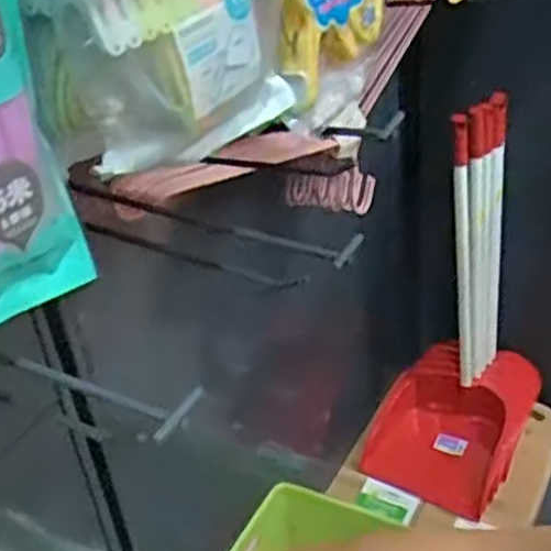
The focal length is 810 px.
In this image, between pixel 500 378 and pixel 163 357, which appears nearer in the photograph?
pixel 163 357

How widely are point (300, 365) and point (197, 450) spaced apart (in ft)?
0.913

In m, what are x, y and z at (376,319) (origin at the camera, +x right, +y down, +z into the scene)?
(0.210, 0.091, 1.687)

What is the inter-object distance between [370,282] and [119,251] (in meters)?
0.498

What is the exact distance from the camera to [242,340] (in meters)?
1.629

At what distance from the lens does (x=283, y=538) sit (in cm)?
138.9

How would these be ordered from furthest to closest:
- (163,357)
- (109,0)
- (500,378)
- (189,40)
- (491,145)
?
(500,378) > (163,357) > (491,145) > (189,40) > (109,0)

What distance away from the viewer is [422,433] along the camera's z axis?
69.87 inches

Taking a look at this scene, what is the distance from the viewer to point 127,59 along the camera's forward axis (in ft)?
1.241

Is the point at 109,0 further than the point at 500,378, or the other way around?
the point at 500,378

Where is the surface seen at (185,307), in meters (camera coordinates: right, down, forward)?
(-0.174, 0.061, 1.563)

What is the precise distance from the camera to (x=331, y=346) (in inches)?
66.51

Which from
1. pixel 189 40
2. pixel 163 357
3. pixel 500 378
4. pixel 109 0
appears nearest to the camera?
pixel 109 0

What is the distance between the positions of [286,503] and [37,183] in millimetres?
1119

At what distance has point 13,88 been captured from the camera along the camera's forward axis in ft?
1.191

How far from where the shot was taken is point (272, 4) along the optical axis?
1.529 ft

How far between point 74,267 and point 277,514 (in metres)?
1.050

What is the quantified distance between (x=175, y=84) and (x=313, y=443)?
4.686 ft

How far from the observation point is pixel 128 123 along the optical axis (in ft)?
1.302

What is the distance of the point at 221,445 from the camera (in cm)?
162.1

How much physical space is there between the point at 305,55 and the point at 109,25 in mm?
193

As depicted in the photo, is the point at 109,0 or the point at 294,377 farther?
the point at 294,377

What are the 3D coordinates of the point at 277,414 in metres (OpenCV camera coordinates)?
(0.004, 0.290, 1.709)
